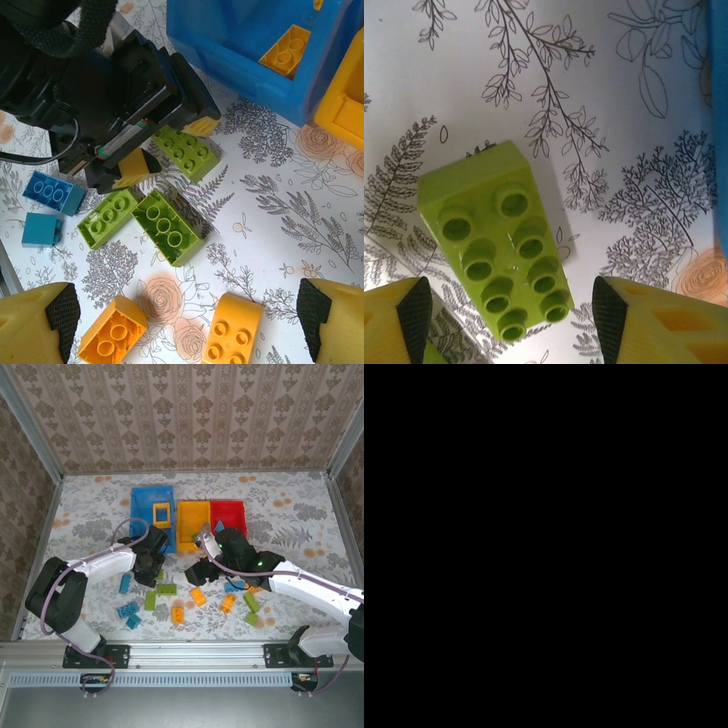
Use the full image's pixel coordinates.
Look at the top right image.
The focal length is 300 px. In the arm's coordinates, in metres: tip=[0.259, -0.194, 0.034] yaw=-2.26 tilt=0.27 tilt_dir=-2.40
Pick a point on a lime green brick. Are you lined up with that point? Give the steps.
Lime green brick: at (496, 243)
Going straight down, the gripper lands at: (511, 289)
Offset right in the picture ≈ -0.004 m
Offset up in the picture ≈ 0.020 m
Picture right, in the arm's axes = (cos(yaw), sin(yaw)) = (cos(-2.26), sin(-2.26)) = (-0.636, -0.772)
Picture up, in the arm's axes = (-sin(yaw), cos(yaw)) = (0.772, -0.636)
Move = offset right × picture right + offset up × picture up = -0.004 × (-0.636, -0.772) + 0.020 × (0.772, -0.636) = (0.018, -0.010) m
Target = tip + move = (0.259, -0.194) + (0.018, -0.010) = (0.277, -0.204) m
Length of the move = √(0.018² + (-0.010)²) = 0.021 m
Lined up (within 0.02 m)? 0.021 ≥ 0.02, so no
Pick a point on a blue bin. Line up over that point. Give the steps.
Blue bin: at (727, 151)
Going straight down, the gripper lands at: (511, 289)
Offset right in the picture ≈ 0.062 m
Offset up in the picture ≈ 0.042 m
Picture right, in the arm's axes = (cos(yaw), sin(yaw)) = (cos(-2.26), sin(-2.26)) = (-0.636, -0.772)
Picture up, in the arm's axes = (-sin(yaw), cos(yaw)) = (0.772, -0.636)
Move = offset right × picture right + offset up × picture up = 0.062 × (-0.636, -0.772) + 0.042 × (0.772, -0.636) = (-0.007, -0.075) m
Target = tip + move = (0.259, -0.194) + (-0.007, -0.075) = (0.252, -0.269) m
Length of the move = √((-0.007)² + (-0.075)²) = 0.075 m
Lined up before the move (within 0.02 m)? 0.075 ≥ 0.02, so no
